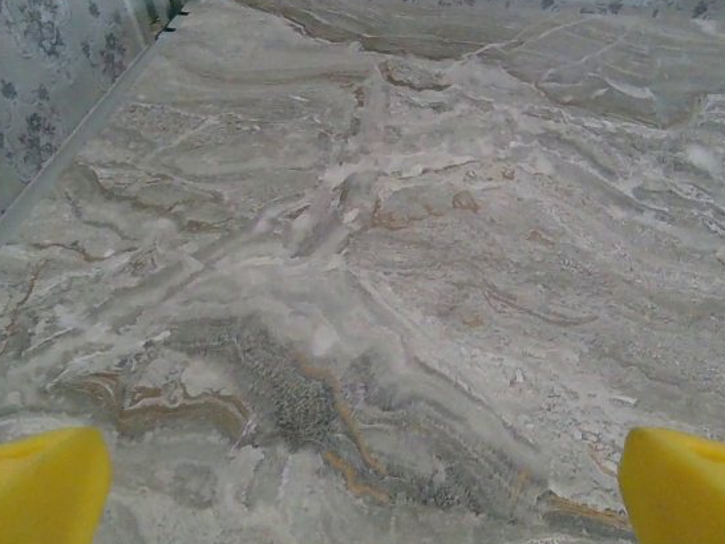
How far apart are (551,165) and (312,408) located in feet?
0.616

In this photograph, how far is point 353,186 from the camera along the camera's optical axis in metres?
0.281

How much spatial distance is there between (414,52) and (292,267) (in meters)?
0.204

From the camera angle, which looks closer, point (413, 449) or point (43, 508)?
point (43, 508)

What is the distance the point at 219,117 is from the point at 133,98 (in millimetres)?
65

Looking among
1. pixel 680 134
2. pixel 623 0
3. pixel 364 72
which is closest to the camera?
pixel 680 134

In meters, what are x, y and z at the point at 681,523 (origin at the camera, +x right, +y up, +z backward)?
(0.047, -0.037, -0.079)

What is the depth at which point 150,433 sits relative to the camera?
0.650 feet

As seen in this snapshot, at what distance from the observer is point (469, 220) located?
0.871 feet

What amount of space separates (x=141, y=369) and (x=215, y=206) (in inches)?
3.80

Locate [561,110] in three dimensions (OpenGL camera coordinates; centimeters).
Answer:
(12.1, 9.8, -31.8)

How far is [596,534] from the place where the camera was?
0.178 meters

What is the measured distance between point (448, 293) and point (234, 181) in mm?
133

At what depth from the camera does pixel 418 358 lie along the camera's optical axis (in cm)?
21.8

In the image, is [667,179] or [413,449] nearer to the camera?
[413,449]

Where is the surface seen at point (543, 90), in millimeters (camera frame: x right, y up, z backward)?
(115, 115, -331)

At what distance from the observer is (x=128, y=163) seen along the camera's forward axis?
29.4 centimetres

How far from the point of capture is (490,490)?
0.612 ft

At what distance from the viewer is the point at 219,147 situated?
0.302 meters

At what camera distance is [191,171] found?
0.290 meters

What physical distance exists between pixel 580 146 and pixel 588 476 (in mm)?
186

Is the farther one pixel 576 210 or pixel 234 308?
pixel 576 210

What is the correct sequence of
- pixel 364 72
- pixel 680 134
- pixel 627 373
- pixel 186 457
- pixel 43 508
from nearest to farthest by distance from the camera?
pixel 43 508
pixel 186 457
pixel 627 373
pixel 680 134
pixel 364 72
